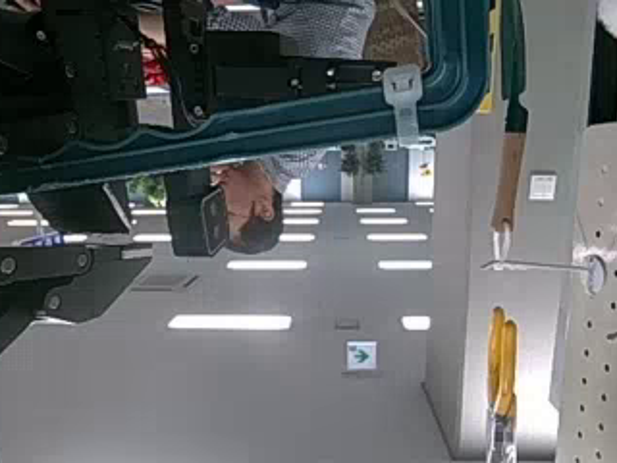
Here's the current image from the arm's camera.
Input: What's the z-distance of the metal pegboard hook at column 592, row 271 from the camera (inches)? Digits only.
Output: 15.1
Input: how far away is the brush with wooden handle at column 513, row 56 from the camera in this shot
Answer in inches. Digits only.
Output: 13.4
